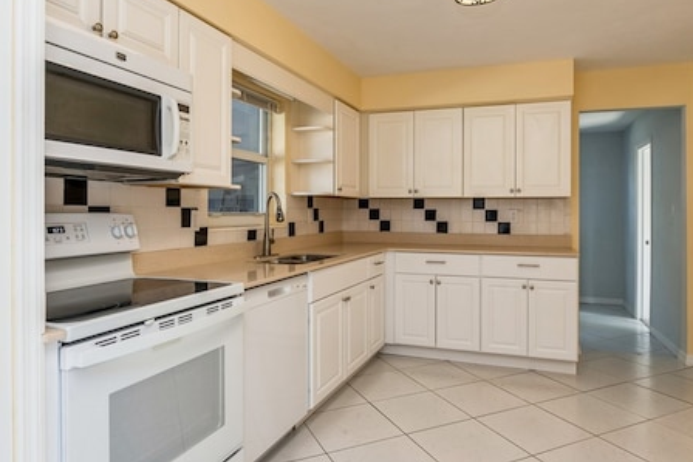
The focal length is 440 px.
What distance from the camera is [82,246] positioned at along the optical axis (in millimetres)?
1740

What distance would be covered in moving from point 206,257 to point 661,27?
3157 mm

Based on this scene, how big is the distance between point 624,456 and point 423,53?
2777 millimetres

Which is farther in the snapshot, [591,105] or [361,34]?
[591,105]

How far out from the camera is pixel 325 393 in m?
2.61

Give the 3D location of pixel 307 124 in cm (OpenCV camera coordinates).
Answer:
(-31, -86, 353)

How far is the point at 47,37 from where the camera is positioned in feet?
4.11

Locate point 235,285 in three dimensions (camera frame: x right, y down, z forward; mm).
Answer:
(-426, 207, 1763)

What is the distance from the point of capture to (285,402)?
2218 mm

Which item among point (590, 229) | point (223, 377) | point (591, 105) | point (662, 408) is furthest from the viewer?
point (590, 229)

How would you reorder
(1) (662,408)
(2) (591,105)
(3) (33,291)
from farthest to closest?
(2) (591,105) > (1) (662,408) > (3) (33,291)

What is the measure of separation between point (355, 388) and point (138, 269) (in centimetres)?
165

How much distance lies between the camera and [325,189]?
3450mm

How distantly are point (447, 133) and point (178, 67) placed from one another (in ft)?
7.98

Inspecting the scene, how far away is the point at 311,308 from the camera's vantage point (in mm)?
2444

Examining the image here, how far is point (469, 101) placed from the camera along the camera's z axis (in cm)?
358

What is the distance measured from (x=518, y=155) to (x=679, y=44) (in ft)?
4.27

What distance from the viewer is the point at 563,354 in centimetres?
322

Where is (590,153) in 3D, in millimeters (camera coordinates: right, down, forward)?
(3302, -1051, 5835)

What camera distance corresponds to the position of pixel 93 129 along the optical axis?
1419 mm

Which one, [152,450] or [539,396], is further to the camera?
[539,396]

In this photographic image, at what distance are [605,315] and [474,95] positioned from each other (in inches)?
130
